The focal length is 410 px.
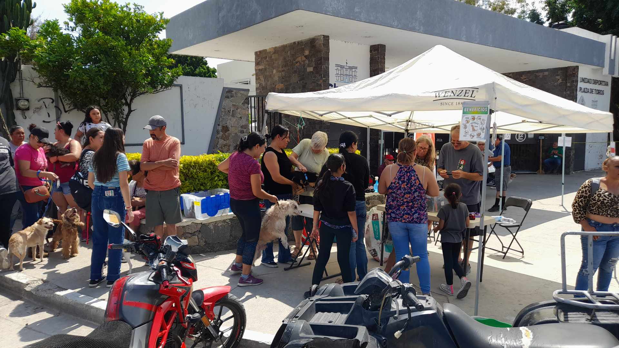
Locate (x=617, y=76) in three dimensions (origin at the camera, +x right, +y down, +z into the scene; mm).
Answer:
(13427, -4251, 17703)

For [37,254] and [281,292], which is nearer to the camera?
[281,292]

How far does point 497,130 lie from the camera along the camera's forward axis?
24.1 ft

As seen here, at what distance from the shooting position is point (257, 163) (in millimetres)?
4820

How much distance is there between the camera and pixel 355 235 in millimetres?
4418

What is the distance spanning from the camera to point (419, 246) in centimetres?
428

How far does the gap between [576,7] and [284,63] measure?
20312 millimetres

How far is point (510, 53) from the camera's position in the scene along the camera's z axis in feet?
44.2

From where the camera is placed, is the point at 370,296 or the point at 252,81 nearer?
the point at 370,296

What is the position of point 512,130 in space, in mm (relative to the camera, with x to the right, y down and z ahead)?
(3566, -756, 7137)

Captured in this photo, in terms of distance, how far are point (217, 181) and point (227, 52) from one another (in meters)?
7.63

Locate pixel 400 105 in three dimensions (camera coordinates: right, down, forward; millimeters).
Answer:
(1000, -746, 4445)

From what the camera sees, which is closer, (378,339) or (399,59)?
(378,339)

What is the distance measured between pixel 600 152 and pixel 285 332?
21355 mm

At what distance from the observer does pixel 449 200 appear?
15.5 ft

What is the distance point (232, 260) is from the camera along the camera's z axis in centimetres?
600

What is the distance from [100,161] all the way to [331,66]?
765 cm

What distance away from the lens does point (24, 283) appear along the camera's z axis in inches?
194

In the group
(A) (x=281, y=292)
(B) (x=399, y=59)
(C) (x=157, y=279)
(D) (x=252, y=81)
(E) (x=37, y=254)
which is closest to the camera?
(C) (x=157, y=279)

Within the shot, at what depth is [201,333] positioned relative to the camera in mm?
3137

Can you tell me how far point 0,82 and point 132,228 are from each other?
495cm

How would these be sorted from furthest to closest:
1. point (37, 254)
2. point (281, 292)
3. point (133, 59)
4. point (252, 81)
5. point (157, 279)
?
1. point (252, 81)
2. point (133, 59)
3. point (37, 254)
4. point (281, 292)
5. point (157, 279)

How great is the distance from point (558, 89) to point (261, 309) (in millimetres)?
17140
